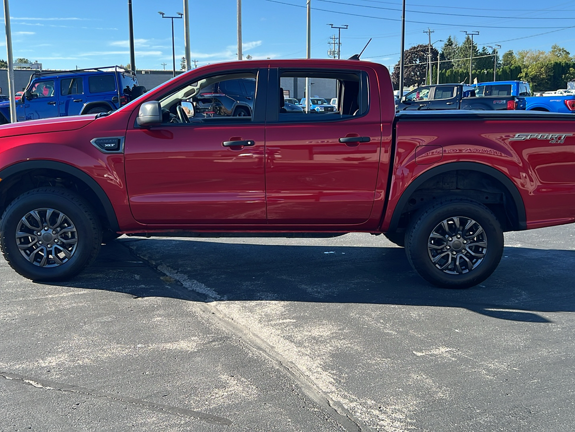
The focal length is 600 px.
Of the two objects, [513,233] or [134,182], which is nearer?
[134,182]

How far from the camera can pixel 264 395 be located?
3282 mm

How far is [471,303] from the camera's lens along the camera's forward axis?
4.90 meters

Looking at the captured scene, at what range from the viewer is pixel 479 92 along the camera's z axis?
26089mm

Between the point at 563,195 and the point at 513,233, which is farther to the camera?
the point at 513,233

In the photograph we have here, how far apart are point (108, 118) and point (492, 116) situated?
3.24 metres

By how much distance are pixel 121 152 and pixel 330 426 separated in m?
3.07

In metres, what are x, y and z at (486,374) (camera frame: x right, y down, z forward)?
(1.17, 0.93, 3.58)

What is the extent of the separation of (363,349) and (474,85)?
25.4m

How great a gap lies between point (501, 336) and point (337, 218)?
1.66m

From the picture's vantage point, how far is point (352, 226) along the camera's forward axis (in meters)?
5.24

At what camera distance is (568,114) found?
510 centimetres

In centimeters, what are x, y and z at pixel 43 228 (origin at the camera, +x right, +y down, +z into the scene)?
(-212, 11, 524)

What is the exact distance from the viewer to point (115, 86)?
18439 mm

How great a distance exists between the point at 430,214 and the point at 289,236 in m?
1.22

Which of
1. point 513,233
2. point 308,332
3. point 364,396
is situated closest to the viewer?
point 364,396

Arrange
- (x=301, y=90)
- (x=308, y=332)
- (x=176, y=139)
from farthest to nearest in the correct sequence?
(x=301, y=90) → (x=176, y=139) → (x=308, y=332)

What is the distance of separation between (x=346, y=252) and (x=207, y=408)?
11.8 ft

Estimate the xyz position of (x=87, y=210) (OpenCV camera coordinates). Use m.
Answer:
(-1.73, -0.05, 5.23)

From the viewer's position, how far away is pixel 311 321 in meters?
4.44

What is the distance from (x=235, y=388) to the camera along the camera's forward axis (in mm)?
3367

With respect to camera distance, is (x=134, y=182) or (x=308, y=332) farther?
(x=134, y=182)

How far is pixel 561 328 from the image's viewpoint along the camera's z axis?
171 inches
